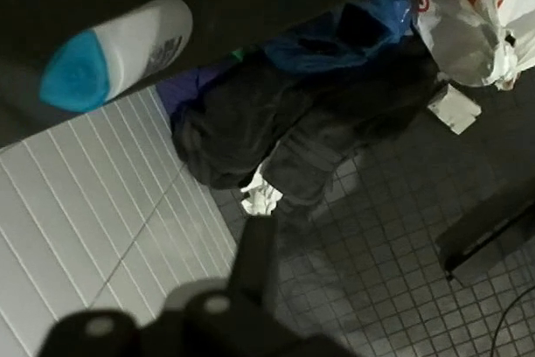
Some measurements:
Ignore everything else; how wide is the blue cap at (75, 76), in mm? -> 35mm
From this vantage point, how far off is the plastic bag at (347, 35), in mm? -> 1299mm
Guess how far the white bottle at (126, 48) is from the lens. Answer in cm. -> 39.6cm
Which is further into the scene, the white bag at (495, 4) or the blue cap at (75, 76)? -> the white bag
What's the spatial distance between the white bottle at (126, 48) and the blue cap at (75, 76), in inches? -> 1.8in
